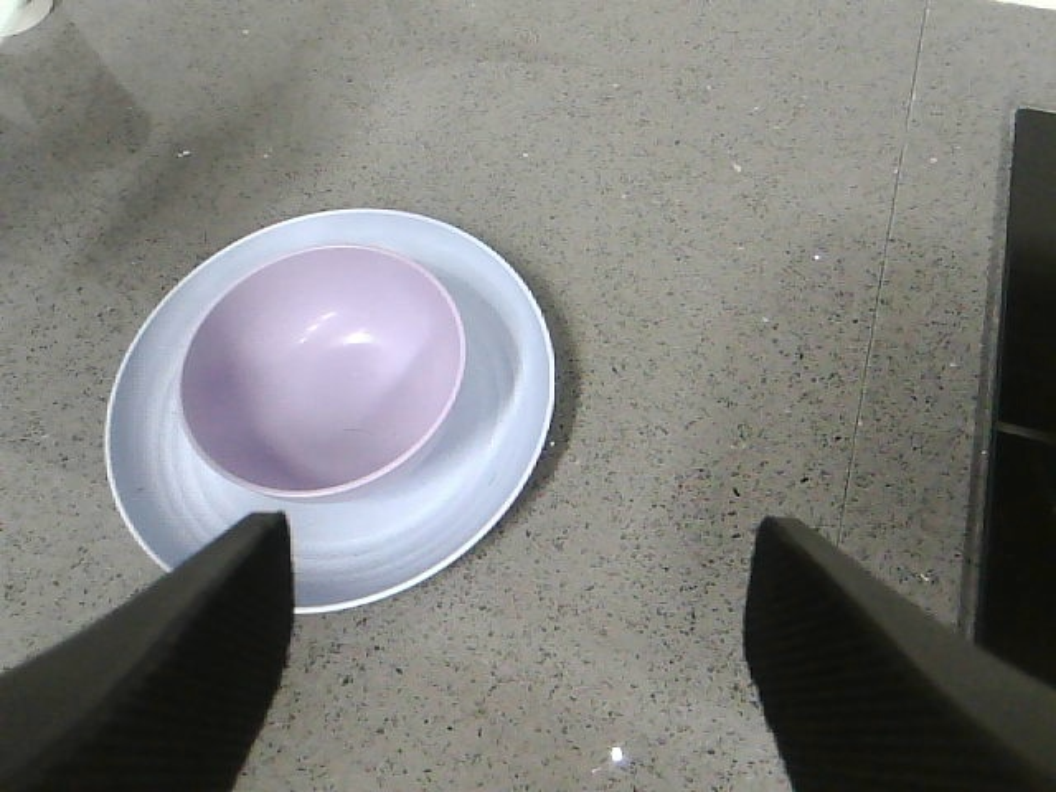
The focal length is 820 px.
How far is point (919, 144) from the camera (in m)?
0.49
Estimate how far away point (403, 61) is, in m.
0.56
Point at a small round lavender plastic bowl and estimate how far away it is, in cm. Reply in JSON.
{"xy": [324, 367], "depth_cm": 42.2}
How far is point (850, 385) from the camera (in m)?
0.41
